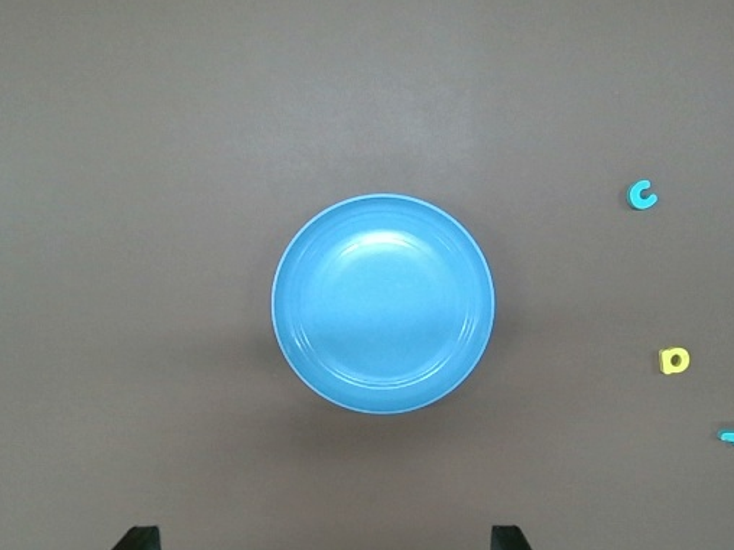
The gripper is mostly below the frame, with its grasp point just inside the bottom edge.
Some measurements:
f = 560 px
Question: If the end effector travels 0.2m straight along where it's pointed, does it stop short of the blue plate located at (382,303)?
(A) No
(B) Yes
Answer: B

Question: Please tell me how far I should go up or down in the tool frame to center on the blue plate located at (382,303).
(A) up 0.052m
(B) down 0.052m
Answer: A

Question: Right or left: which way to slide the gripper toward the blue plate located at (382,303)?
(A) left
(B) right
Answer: B

